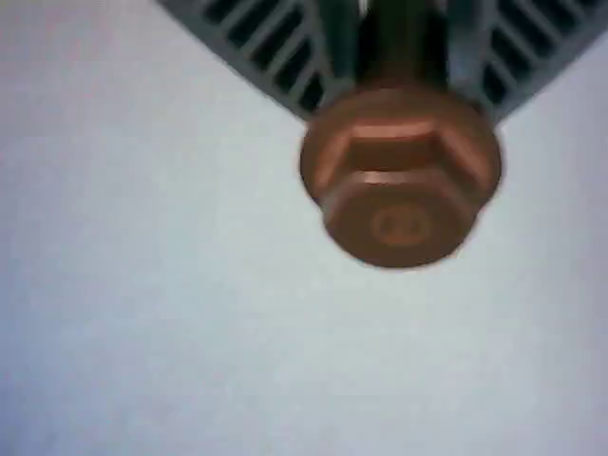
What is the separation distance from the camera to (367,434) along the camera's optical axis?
0.259 metres

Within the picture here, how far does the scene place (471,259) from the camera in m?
0.256

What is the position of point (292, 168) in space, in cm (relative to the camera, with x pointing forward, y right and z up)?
(27.3, -0.7, 3.8)

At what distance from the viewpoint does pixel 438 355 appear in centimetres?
25.6

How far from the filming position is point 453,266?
257mm

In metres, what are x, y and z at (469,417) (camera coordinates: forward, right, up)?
(0.252, 0.097, -0.111)

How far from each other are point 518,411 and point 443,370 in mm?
47

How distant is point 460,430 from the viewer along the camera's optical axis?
252mm

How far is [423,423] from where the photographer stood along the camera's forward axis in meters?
0.255

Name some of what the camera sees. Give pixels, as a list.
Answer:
- bolt (399, 185)

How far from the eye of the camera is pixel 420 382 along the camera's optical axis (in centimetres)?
25.7

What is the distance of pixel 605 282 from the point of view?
244mm
